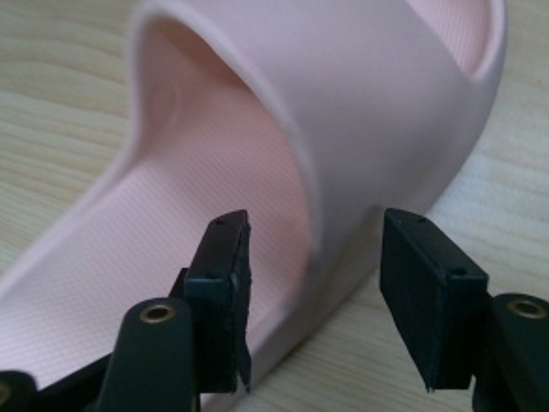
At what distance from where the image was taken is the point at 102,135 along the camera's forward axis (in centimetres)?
18.6

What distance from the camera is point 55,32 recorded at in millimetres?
206

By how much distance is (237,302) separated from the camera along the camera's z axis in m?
0.076

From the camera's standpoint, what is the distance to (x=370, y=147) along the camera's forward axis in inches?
5.01

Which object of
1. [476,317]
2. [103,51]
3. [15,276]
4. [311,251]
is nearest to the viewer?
[476,317]

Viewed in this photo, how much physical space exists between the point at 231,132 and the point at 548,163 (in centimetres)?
13.3

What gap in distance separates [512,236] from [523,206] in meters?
0.014

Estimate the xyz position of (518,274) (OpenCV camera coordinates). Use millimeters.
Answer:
(93, 26, 153)

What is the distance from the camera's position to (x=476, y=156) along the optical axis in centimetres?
16.9

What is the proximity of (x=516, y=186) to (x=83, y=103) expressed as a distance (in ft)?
0.636

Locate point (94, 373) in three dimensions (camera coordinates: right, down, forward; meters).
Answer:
(-0.029, 0.027, 0.066)

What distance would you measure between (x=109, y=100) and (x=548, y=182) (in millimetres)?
194

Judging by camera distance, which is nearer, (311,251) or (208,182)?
(311,251)

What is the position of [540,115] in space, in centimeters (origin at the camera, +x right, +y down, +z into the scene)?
(11.4, -3.9, 17.2)

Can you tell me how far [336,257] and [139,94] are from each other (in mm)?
110

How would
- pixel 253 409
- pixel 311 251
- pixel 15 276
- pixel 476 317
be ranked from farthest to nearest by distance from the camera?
pixel 15 276
pixel 253 409
pixel 311 251
pixel 476 317

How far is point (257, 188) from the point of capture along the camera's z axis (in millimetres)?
171

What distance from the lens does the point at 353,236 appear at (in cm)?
12.1

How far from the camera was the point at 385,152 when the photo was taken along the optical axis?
12.7cm

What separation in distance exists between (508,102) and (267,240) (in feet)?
0.396

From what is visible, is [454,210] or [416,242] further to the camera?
[454,210]

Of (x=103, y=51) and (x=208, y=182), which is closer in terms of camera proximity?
(x=208, y=182)

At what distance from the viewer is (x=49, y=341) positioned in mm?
157
